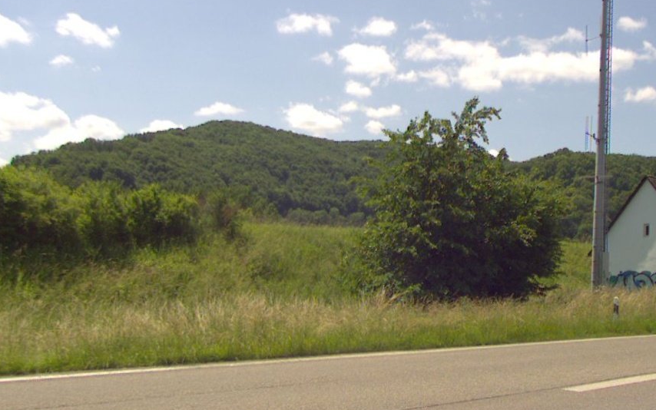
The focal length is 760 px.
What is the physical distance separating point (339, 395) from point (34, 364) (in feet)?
18.4

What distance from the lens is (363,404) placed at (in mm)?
8711

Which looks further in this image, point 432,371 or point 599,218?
point 599,218

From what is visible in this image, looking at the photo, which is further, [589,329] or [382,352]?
[589,329]

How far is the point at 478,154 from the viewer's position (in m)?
30.5

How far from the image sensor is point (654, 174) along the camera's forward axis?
4174 cm

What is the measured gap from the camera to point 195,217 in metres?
34.1

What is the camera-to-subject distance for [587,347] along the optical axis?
15852mm

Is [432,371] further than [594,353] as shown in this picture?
No

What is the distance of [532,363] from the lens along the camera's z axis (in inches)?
510

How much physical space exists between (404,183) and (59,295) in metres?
13.0

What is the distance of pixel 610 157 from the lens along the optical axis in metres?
37.2

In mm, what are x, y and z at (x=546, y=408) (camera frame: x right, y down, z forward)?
(2488, 2216, 8416)

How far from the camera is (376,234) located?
28426 mm

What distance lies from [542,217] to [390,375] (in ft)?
76.2

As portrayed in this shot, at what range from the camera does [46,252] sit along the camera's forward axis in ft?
90.0

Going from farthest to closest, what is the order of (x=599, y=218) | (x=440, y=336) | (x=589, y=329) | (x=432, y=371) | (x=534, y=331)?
(x=599, y=218) → (x=589, y=329) → (x=534, y=331) → (x=440, y=336) → (x=432, y=371)

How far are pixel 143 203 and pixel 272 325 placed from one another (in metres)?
17.4

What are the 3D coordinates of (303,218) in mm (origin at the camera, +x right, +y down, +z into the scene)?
(-1201, 670, 37725)

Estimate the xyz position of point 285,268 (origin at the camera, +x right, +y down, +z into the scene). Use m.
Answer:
(-1.86, 2.68, 33.57)

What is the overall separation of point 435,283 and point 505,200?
538 cm

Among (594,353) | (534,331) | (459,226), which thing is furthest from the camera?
(459,226)

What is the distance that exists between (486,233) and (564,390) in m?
21.0
